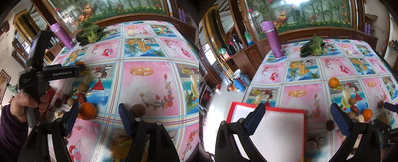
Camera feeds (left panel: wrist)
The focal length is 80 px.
The orange located at (87, 111) is how far from the camera (mm)?

Close to 122 mm.

Who's farther from the camera here, the brown round fruit located at (137, 110) or the point at (74, 76)?

The point at (74, 76).

Let me know the depth of the point at (139, 100). Use mm.

I'd say 121 mm.

Need to know if the point at (75, 30) is further from the camera than the point at (41, 95).

yes

Depth of the point at (156, 108) from the viewer (mm)?

98 mm.

Tell me the distance from the viewpoint to the point at (93, 35). Use mm.

Close to 304 mm.

distance camera the point at (105, 33)
Use mm.

That's 354 mm.

